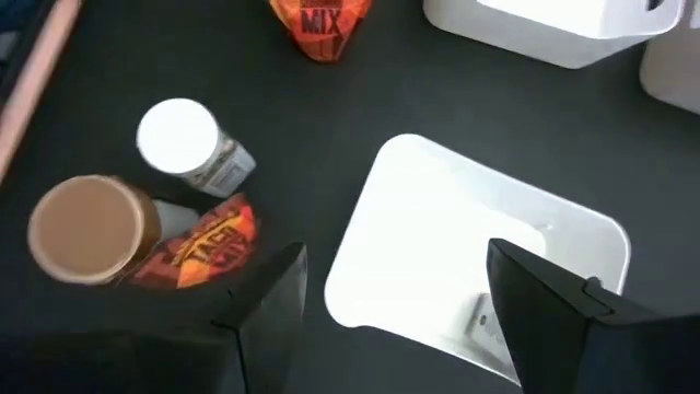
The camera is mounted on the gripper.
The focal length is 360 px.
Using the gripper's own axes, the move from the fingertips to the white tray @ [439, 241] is 6.7 centimetres right, 9.0 centimetres down and 18.7 centimetres forward.
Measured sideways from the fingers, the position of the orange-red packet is 10.7 centimetres left.
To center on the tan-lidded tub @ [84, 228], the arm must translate left.
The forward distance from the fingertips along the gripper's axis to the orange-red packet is 10.6 centimetres.
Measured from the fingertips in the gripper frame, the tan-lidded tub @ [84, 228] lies 15.1 centimetres left, 2.4 centimetres down and 7.2 centimetres forward.
